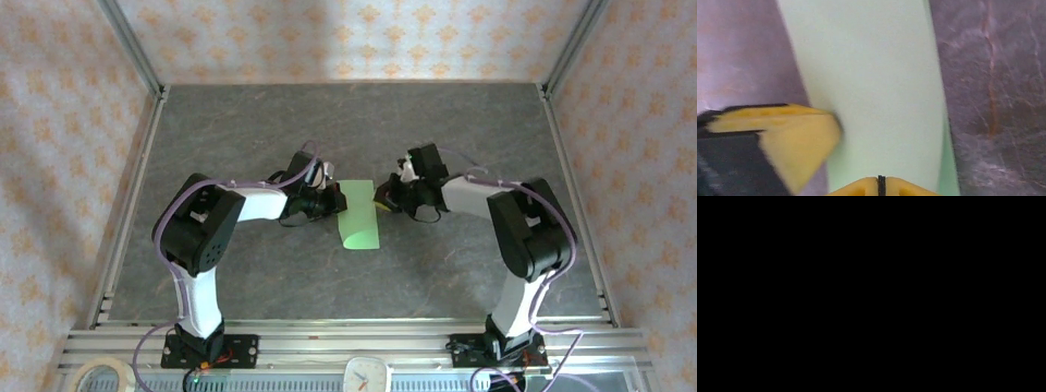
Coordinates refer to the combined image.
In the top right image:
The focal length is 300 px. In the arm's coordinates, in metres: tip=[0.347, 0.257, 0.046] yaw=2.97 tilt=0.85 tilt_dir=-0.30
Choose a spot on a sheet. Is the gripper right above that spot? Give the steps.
Sheet: pixel (874, 77)
Going straight down, the gripper lands at: (941, 157)
Error right in the image: about -0.037 m
Error up in the image: about 0.022 m
Image right, in the arm's axes = (cos(yaw), sin(yaw)) = (cos(2.97), sin(2.97)) = (-0.985, 0.171)
Image up, in the arm's axes = (-sin(yaw), cos(yaw)) = (-0.171, -0.985)
Move = error right * image right + error up * image up = -0.037 * (-0.985, 0.171) + 0.022 * (-0.171, -0.985) = (0.033, -0.028) m
Goal = tip + move = (0.347, 0.257) + (0.033, -0.028) = (0.380, 0.229) m
Length of the move = sqrt(0.033^2 + (-0.028)^2) = 0.043 m
Lined up (within 0.02 m)? 0.043 >= 0.02, so no
